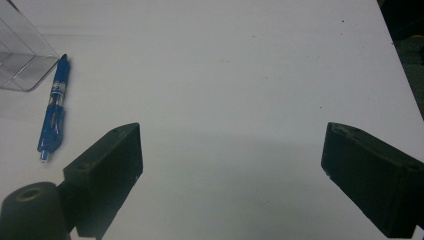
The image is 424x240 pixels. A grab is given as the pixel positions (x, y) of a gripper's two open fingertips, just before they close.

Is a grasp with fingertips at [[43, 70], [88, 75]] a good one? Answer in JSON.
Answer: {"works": false, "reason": "blocked"}

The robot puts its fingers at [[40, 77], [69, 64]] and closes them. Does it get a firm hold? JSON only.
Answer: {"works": false, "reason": "off_balance"}

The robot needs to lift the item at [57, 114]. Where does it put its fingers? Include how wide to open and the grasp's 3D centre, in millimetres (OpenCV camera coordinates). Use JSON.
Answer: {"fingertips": [[43, 104], [74, 96]], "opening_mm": 32, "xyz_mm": [-158, -20, 224]}

